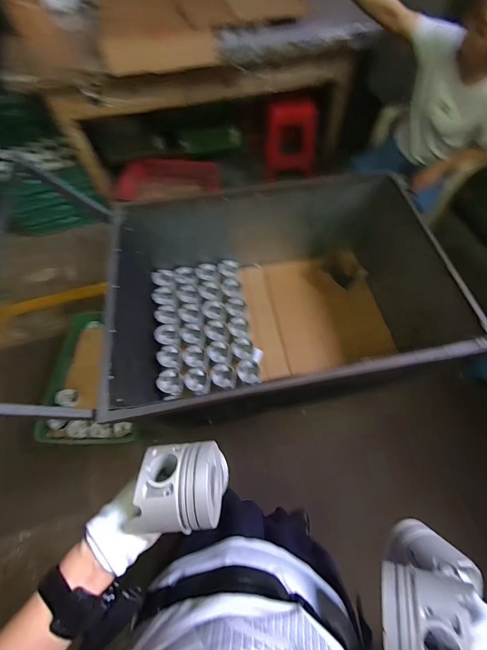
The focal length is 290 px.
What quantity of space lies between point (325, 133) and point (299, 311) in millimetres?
1271

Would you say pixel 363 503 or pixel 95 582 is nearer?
pixel 95 582

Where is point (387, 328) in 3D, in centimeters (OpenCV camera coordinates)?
(66.0, 1.4, 127.7)

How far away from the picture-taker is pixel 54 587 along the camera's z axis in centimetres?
31.4

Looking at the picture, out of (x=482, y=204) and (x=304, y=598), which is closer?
(x=304, y=598)

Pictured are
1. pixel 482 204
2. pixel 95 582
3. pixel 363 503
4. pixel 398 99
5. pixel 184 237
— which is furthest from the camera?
pixel 398 99

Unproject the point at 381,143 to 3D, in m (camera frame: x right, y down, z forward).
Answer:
(0.726, -0.950, 1.439)

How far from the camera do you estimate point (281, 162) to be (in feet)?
6.22

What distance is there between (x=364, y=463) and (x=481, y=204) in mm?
1775

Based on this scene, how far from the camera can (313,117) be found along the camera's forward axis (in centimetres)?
167.5

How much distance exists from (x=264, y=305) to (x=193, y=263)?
15.18 inches

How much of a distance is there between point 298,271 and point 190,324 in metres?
0.58

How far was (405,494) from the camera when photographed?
0.78 meters

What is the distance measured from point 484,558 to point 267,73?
2.00 m

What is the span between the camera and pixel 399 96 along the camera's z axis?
187.2 centimetres

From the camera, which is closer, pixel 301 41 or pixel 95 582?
pixel 95 582

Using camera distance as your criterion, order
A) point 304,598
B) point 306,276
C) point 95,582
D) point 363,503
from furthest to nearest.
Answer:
point 306,276
point 363,503
point 304,598
point 95,582

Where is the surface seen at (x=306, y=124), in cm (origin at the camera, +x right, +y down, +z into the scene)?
(39.1, -122.4, 170.8)

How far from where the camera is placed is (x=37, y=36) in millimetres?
1156

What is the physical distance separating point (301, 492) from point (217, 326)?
0.69 m

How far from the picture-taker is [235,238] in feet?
4.37

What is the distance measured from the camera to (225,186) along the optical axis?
6.751 feet

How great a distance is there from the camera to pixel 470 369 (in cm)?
127.8
